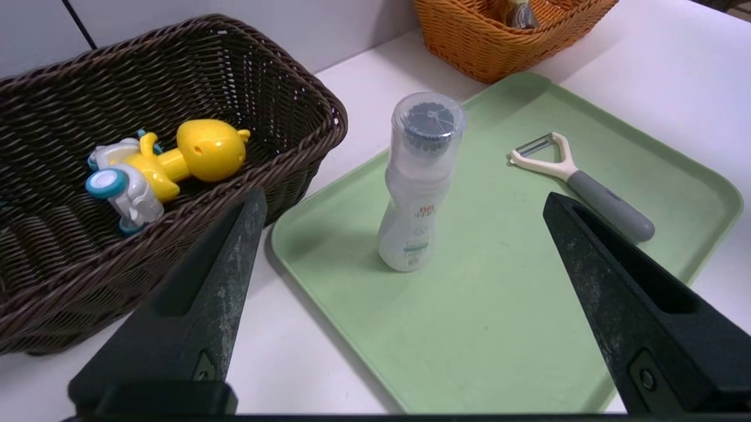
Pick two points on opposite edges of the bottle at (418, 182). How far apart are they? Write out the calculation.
Physical size ~ 3.9 cm
Edges: (385, 174), (448, 190)
Size in pixels = sqrt((448 - 385)**2 + (190 - 174)**2) = 65 px
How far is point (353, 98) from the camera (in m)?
0.45
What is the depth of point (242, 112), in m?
0.39
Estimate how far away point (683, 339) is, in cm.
6.9
